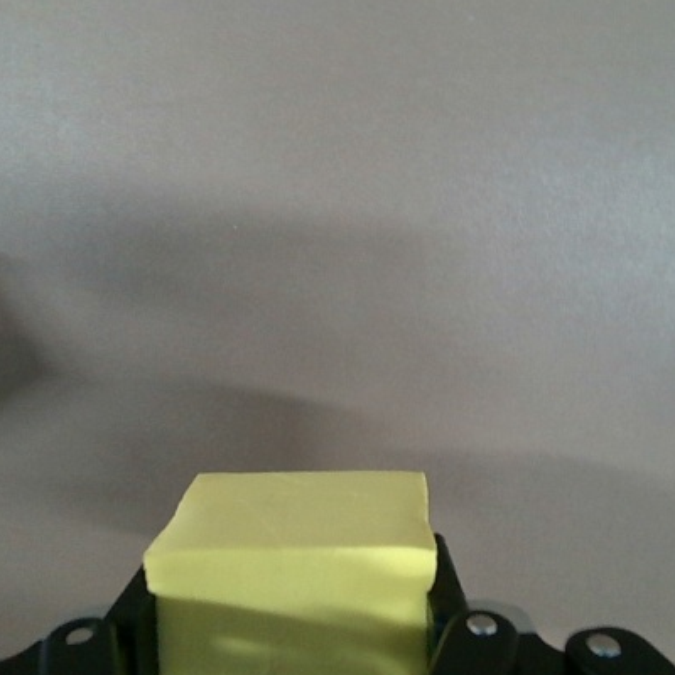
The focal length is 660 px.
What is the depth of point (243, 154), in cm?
25.1
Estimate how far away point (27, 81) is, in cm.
25.7
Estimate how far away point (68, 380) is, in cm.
27.3
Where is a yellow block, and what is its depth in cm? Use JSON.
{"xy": [291, 581], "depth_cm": 12.3}
